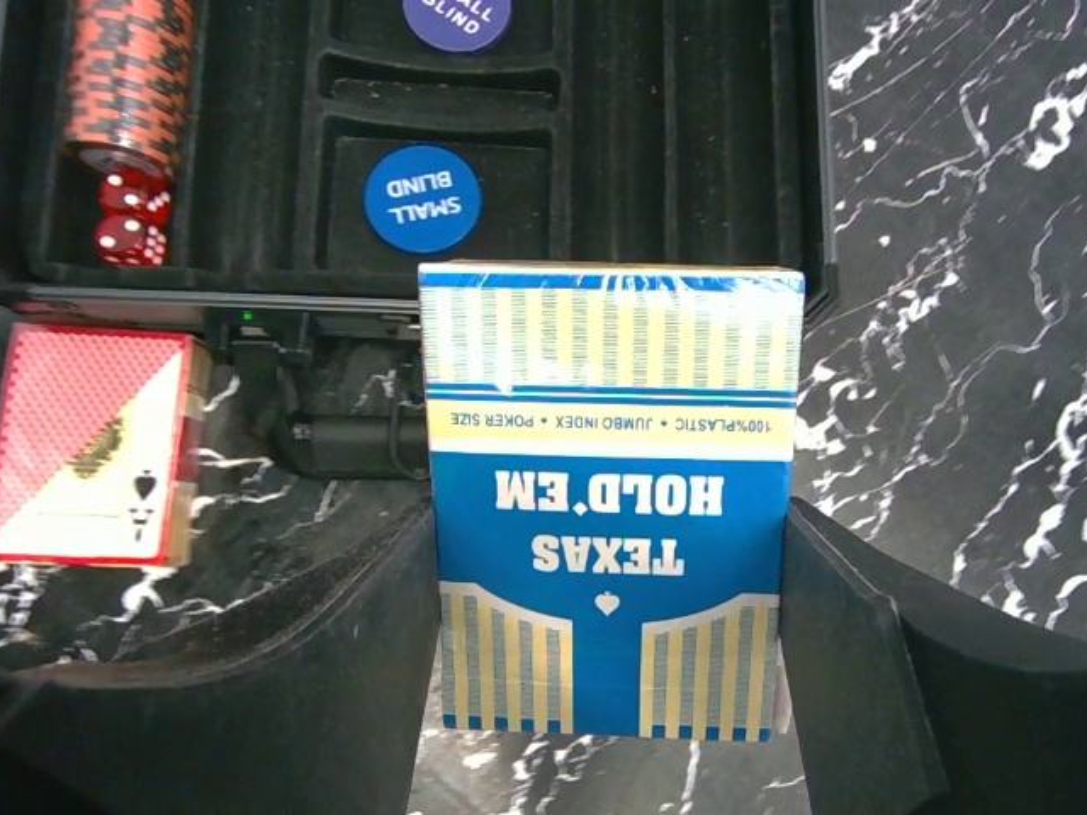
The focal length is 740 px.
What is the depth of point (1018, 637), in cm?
7.4
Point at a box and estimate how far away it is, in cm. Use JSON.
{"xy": [102, 391], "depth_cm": 28.1}
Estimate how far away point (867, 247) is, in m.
0.351
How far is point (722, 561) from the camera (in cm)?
13.2
